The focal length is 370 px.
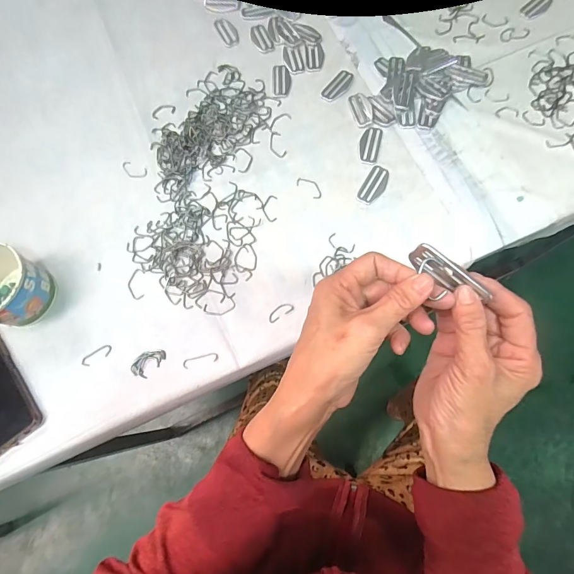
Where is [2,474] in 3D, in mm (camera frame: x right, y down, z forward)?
(-324, 213, 423)

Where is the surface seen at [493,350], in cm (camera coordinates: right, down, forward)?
(14.5, 4.4, 26.0)

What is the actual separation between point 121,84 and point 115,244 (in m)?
0.265

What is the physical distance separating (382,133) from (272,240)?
0.223m

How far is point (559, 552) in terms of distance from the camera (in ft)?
3.359

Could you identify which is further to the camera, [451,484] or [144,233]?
[144,233]

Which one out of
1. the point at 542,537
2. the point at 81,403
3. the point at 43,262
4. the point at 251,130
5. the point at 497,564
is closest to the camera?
the point at 497,564

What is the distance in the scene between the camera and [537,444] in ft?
3.683

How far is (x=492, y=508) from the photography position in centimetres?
24.6

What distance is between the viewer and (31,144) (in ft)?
1.778

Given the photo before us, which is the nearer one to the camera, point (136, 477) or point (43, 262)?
point (43, 262)

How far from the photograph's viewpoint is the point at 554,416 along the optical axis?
113.8 cm

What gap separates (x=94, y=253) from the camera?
19.79 inches

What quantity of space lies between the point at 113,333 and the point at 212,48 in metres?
0.466

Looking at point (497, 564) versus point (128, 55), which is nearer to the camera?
point (497, 564)

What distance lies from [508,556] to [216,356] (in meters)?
0.325

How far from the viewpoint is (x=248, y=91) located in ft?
1.849

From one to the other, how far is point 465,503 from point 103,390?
0.394m

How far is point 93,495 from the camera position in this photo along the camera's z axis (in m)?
1.140

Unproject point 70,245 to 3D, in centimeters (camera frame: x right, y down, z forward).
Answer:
(-29.5, -5.7, 50.7)

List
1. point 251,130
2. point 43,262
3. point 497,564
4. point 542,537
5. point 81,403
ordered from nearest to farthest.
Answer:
1. point 497,564
2. point 81,403
3. point 43,262
4. point 251,130
5. point 542,537

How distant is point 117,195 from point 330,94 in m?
0.344

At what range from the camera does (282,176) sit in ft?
1.695
